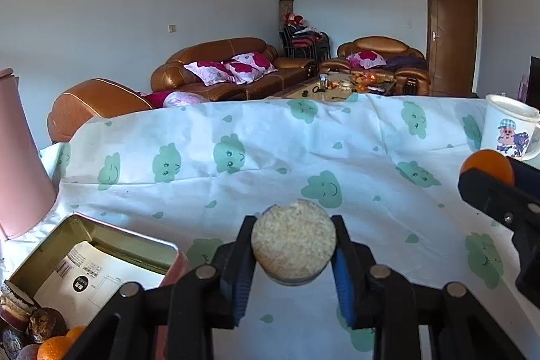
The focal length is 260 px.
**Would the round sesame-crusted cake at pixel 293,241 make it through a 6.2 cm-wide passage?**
yes

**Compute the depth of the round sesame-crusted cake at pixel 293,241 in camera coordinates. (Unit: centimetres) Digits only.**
9.5

